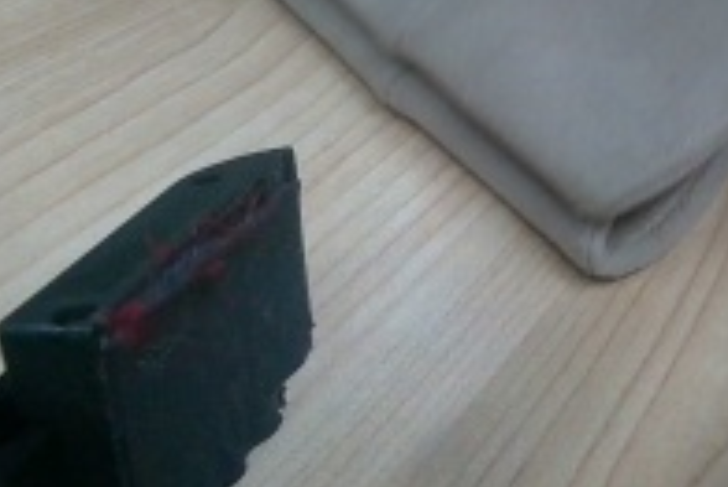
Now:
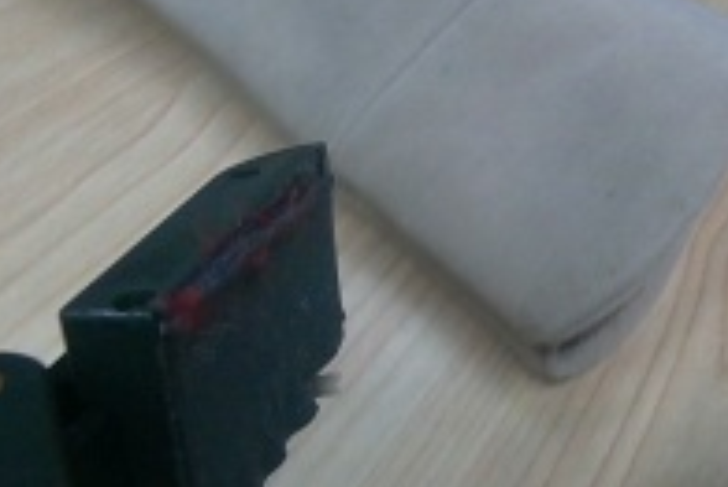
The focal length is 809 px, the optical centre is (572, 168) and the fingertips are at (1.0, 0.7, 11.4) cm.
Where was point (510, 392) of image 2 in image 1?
[557, 284]
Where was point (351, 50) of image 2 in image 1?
out of view
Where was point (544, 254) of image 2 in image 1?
[602, 130]
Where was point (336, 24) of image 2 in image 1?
out of view
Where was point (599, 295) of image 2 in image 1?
[657, 170]
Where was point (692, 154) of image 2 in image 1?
out of view
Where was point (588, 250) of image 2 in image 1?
[647, 129]
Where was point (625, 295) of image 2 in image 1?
[683, 172]
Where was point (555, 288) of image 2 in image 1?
[612, 161]
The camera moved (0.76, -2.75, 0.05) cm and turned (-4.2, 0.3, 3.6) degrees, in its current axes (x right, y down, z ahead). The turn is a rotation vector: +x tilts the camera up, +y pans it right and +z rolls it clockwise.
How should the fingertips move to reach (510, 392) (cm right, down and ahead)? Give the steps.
Match in image 1: (557, 284)
Lens distortion: small
With the camera's turn undone = (557, 284) rotated by (4.2, -0.3, -3.6) degrees = (558, 225)
Parallax in y = 225 − 392 = -167 px
Pixels from centre = 225 − 168 = 57 px
Depth = (focal length × move down − pixels from centre × move ahead) / parallax = (809 × (-2.75) − 57 × 0.05) / (-167) = (-2224.75 − 2.85) / (-167) = -2227.6 / (-167) = 13.3 cm
Right of the camera = (x − centre x) × depth / focal length = (510 − 572) × 13.3 / 809 = -1.0 cm
Down from the camera = (y − centre y) × depth / focal length = (392 − 168) × 13.3 / 809 = 3.7 cm
Offset = (right, down, depth) − fingertips = (-1.0, 3.7, 13.3) − (1.0, 0.7, 11.4) = (-2.0, 3.0, 1.9) cm
Would closing now pinch that exact spot? no
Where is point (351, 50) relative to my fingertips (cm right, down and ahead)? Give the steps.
Match in image 1: out of view, so can't triangulate
Depth ≈ 15.8 cm
Right of the camera = (x − centre x) × depth / focal length = (351 − 572) × 15.8 / 809 = -4.3 cm
Down from the camera = (y − centre y) × depth / focal length = (50 − 168) × 15.8 / 809 = -2.3 cm
Offset = (right, down, depth) − fingertips = (-4.3, -2.3, 15.8) − (1.0, 0.7, 11.4) = (-5.3, -3.0, 4.4) cm
Would closing now pinch that exact spot? no
